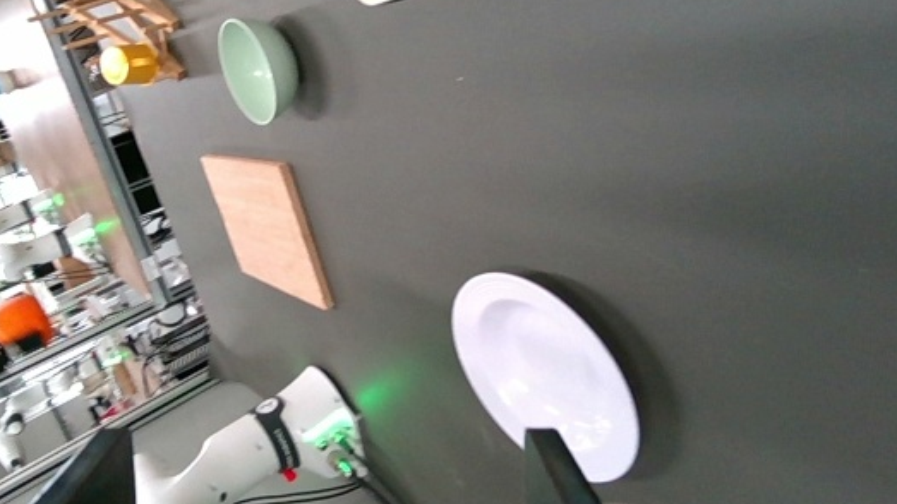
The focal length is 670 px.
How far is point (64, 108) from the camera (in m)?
2.26
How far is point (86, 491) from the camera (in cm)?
12.6
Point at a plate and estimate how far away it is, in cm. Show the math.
Location: (539, 369)
Edge pixels: (460, 291), (632, 463)
Span in pixels = sqrt((632 - 460)**2 + (463 - 291)**2) = 243 px
Actual span ~ 21.7 cm
Depth = focal length * actual span / span in pixels = 670 * 21.7 / 243 = 59.8 cm
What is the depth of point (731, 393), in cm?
48.9
